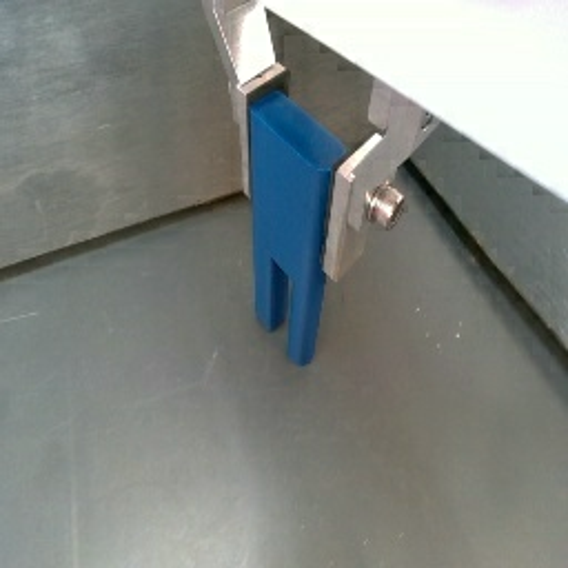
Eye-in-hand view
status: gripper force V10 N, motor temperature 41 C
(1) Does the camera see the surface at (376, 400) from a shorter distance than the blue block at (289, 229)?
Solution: No
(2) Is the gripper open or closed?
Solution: Closed on an object
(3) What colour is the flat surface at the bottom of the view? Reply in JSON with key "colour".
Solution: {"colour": "grey"}
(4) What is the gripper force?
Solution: V10 N
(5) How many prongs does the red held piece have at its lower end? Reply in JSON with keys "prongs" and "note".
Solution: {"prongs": 2, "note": "The held piece is blue, not red."}
